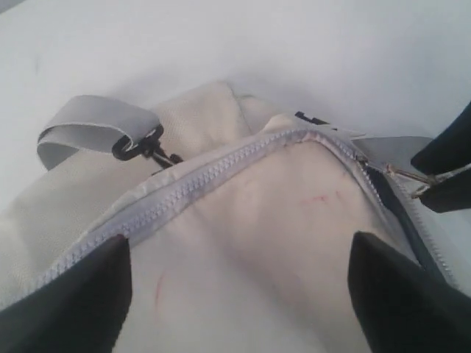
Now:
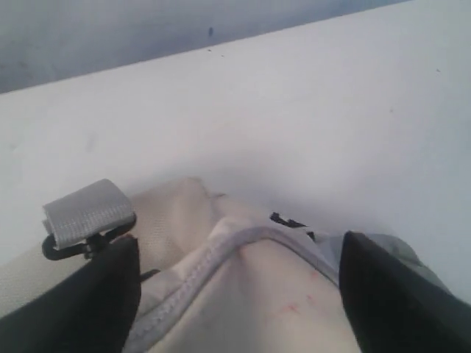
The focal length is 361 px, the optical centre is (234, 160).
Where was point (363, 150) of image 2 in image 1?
[305, 15]
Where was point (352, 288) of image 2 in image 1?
on the gripper
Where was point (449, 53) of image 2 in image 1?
out of view
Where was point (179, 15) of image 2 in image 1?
out of view
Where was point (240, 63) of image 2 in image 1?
out of view
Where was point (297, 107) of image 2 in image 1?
out of view
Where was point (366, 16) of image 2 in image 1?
out of view
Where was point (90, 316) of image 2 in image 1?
on the gripper
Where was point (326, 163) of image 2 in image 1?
[268, 37]
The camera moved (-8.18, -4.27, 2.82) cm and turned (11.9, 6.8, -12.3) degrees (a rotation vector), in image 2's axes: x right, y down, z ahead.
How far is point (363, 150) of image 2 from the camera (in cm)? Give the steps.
In image 1: (305, 15)
Lens distortion: small
With the camera's turn undone = (305, 15) rotated by (-11.9, -6.8, 12.3) degrees = (278, 110)
Disparity in x = 278 - 363 = -85 px
Pixels from centre = 278 - 234 = 44 px
Depth = (focal length * move right - pixels from centre * move ahead) / disparity = (361 * (-8.18) - 44 * 2.82) / (-85) = (-2952.98 - 124.08) / (-85) = -3077.06 / (-85) = 36.2 cm
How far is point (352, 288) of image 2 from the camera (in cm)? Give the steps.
In image 1: it moves with the camera, so can't triangulate
Depth: about 10.9 cm
